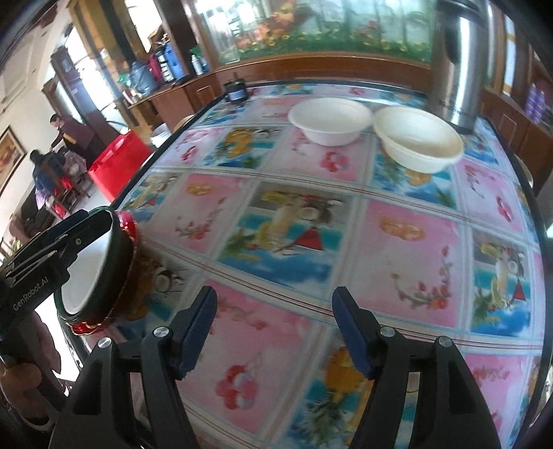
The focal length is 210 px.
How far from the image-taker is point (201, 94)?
120.4 cm

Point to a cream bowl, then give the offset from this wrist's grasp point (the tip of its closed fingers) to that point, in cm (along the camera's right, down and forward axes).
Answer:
(416,138), offset (23.5, -19.6, 14.2)

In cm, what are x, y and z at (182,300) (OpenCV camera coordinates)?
(-10.3, 7.5, 21.6)

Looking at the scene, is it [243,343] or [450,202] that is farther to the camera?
[450,202]

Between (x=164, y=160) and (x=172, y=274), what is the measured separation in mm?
298

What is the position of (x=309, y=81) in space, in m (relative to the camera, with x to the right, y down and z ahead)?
(0.097, -0.426, 0.480)

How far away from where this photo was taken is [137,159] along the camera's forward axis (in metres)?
0.616

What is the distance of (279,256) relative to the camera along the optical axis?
0.221 m

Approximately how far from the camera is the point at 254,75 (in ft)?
3.494

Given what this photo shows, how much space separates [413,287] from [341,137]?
0.699 feet

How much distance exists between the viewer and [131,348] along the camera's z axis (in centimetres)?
6.1

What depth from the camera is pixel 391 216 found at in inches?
8.46

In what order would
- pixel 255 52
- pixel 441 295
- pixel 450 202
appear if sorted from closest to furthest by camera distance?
pixel 441 295 → pixel 450 202 → pixel 255 52

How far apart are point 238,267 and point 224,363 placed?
10.3 cm

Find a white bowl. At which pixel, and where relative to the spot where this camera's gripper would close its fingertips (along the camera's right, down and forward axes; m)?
[327, 119], offset (0.091, -0.233, 0.192)

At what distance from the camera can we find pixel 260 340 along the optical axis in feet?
0.582

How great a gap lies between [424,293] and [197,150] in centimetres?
44.2

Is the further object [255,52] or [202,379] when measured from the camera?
[255,52]

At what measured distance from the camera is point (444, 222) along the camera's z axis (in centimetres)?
19.2
